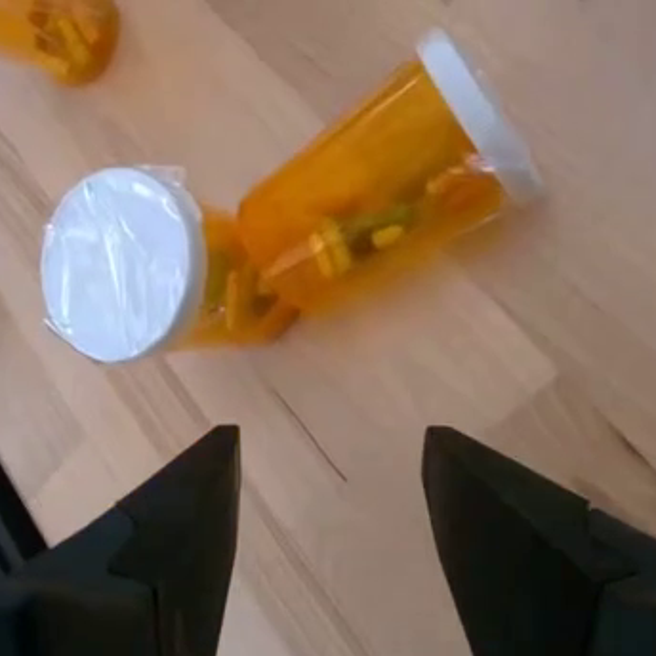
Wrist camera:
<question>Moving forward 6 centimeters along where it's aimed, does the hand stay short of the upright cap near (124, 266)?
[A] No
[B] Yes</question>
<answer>A</answer>
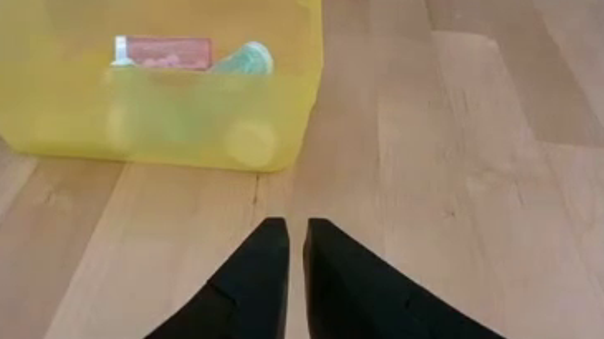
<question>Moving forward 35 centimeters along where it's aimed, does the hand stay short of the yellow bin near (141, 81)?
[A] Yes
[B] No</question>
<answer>B</answer>
